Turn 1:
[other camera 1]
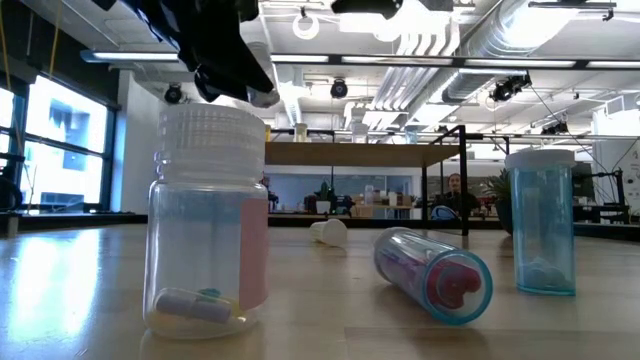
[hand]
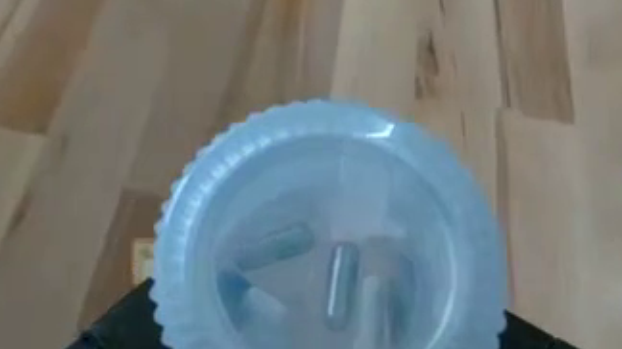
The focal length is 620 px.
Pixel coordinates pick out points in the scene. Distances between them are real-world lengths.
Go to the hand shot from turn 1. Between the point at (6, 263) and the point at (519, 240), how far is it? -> 236 mm
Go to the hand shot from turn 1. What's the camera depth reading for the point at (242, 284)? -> 71 mm
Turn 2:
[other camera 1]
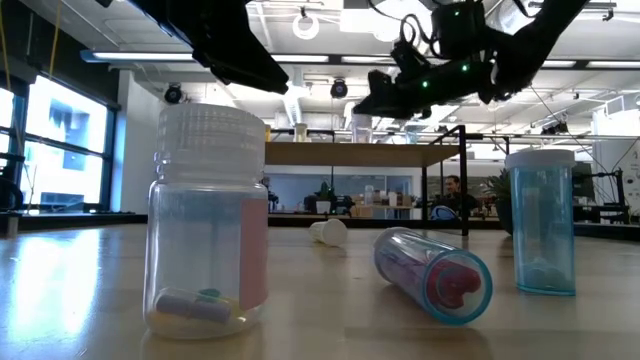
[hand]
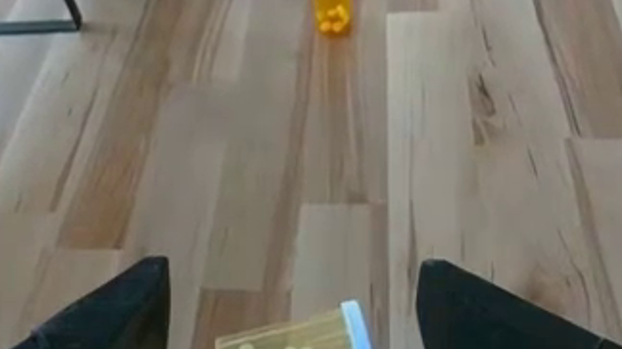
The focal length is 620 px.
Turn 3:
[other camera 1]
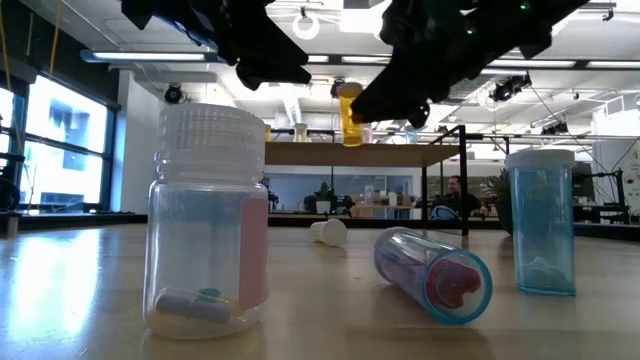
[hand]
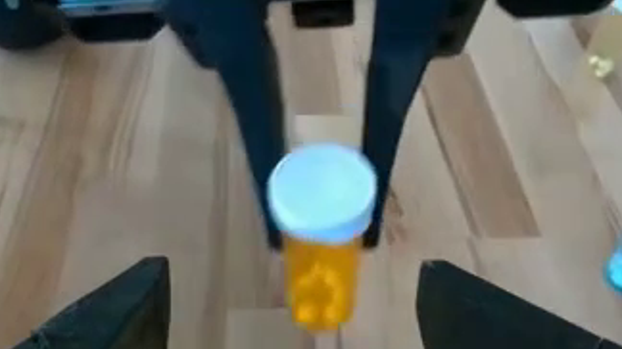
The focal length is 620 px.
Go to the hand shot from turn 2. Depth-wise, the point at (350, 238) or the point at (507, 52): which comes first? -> the point at (350, 238)
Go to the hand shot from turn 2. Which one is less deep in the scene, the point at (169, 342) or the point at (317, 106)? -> the point at (169, 342)
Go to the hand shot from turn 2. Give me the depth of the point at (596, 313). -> 279 mm
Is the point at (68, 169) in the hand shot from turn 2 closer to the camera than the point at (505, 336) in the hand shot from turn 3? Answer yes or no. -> no
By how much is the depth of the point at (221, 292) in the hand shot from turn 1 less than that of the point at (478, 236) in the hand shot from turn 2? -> 235 mm
